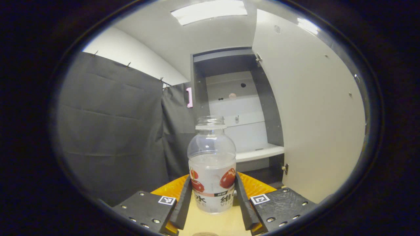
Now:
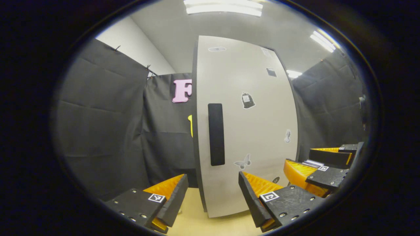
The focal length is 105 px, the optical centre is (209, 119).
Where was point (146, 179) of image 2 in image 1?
[166, 175]
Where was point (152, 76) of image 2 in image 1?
[167, 86]
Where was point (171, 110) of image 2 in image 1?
[187, 114]
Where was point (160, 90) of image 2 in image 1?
[176, 98]
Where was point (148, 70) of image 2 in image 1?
[162, 82]
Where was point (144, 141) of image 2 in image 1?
[165, 143]
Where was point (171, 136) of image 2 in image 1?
[189, 136]
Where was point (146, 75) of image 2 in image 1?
[161, 86]
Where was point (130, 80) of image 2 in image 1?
[147, 91]
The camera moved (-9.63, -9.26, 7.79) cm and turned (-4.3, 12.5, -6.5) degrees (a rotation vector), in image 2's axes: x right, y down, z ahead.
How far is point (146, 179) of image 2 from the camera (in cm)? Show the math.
Same point in image 1: (166, 175)
Lens distortion: too large to triangulate
Estimated depth ≈ 75.1 cm
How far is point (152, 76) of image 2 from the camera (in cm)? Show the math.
Same point in image 1: (167, 86)
Lens distortion: too large to triangulate
Estimated depth ≈ 110.7 cm
